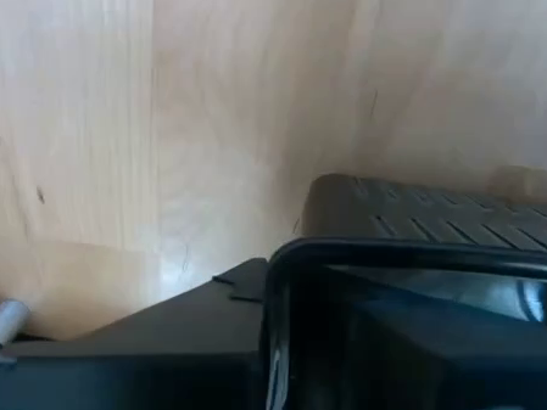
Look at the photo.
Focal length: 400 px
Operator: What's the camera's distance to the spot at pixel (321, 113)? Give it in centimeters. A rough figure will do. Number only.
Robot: 11
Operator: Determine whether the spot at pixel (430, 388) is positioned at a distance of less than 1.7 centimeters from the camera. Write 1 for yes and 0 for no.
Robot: 0
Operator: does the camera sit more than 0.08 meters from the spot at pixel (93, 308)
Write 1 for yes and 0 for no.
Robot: 1
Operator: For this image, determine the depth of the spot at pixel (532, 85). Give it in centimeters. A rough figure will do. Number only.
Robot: 10
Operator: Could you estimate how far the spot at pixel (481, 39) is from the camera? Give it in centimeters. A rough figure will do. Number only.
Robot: 10
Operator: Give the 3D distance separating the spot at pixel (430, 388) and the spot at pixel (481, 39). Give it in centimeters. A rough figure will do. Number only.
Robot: 9
